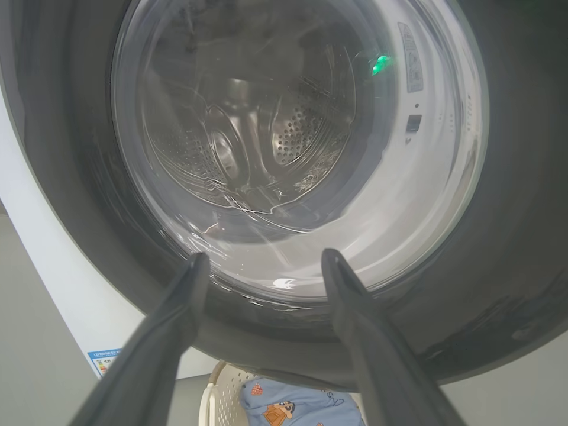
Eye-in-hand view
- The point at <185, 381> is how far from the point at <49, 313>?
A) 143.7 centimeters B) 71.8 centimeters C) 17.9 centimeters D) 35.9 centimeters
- D
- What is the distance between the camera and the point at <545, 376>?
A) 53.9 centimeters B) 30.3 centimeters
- A
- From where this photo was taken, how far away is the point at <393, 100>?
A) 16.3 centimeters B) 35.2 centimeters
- B
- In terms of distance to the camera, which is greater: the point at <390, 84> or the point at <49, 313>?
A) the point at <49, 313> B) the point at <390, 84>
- A
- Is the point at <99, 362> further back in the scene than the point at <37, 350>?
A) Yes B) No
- B
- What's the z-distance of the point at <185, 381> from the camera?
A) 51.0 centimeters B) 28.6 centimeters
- A
